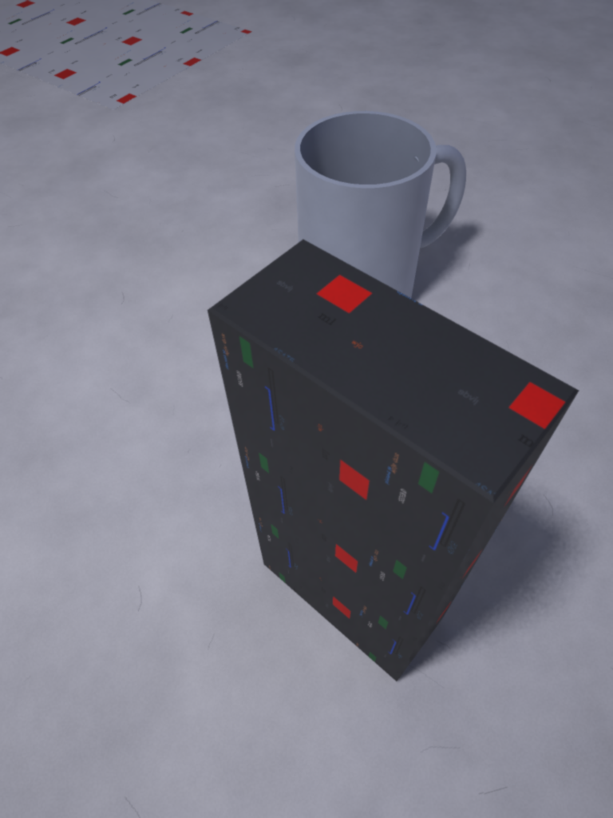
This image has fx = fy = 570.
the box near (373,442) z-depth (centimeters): 12.7
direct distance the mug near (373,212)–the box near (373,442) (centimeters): 20.9
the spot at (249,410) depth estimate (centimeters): 16.6
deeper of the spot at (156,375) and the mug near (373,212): spot at (156,375)
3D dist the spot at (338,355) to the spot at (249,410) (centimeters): 4.3
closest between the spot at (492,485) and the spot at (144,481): spot at (492,485)
